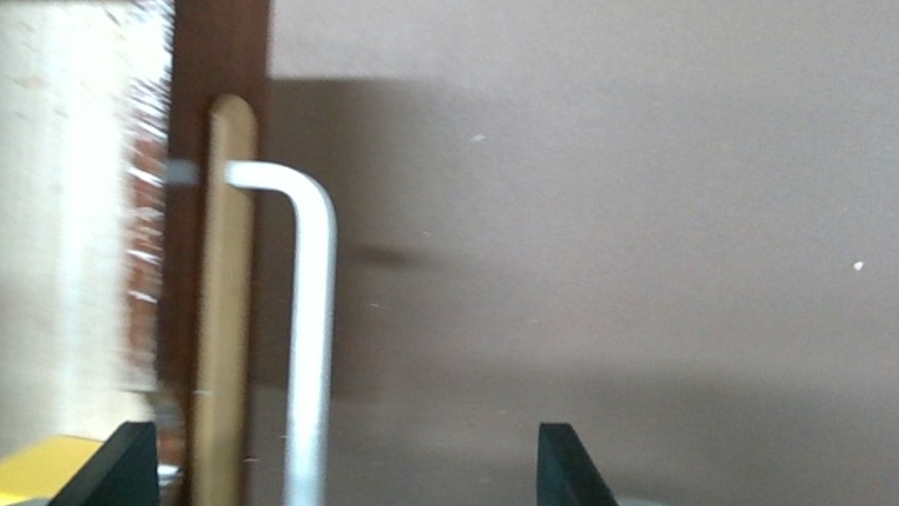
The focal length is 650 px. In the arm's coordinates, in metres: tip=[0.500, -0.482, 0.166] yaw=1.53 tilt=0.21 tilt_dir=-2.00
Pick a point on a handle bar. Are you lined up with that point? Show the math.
Handle bar: pixel (303, 361)
Where the gripper would land: (435, 316)
Error right in the picture ≈ -0.022 m
Error up in the picture ≈ 0.013 m, after correcting for the viewing angle (in raw pixels, the point is below the landing spot)
Picture right, in the arm's axes = (cos(yaw), sin(yaw)) = (cos(1.53), sin(1.53)) = (0.041, 0.999)
Picture up, in the arm's axes = (-sin(yaw), cos(yaw)) = (-0.999, 0.041)
Move = error right × picture right + error up × picture up = -0.022 × (0.041, 0.999) + 0.013 × (-0.999, 0.041) = (-0.014, -0.021) m
New position = tip + move = (0.500, -0.482) + (-0.014, -0.021) = (0.486, -0.503) m
Distance to move = √((-0.014)² + (-0.021)²) = 0.025 m
Lined up (within 0.02 m)? 0.025 ≥ 0.02, so no
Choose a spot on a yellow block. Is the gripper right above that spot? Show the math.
Yellow block: pixel (9, 488)
Where the gripper would land: (435, 316)
Error right in the picture ≈ -0.112 m
Error up in the picture ≈ -0.026 m
Picture right, in the arm's axes = (cos(yaw), sin(yaw)) = (cos(1.53), sin(1.53)) = (0.041, 0.999)
Picture up, in the arm's axes = (-sin(yaw), cos(yaw)) = (-0.999, 0.041)
Move = error right × picture right + error up × picture up = -0.112 × (0.041, 0.999) + (-0.026) × (-0.999, 0.041) = (0.021, -0.113) m
New position = tip + move = (0.500, -0.482) + (0.021, -0.113) = (0.521, -0.595) m
Distance to move = √(0.021² + (-0.113)²) = 0.115 m
Lined up (within 0.02 m)? 0.115 ≥ 0.02, so no
